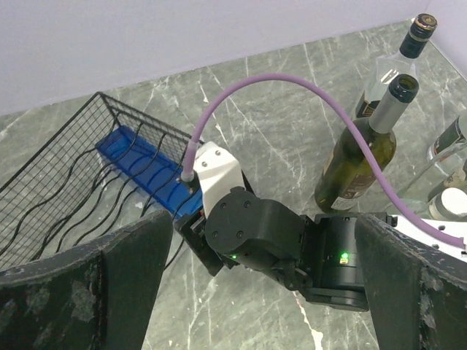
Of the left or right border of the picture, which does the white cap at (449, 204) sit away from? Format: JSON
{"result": "left"}

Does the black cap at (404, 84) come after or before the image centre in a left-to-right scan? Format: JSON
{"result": "after"}

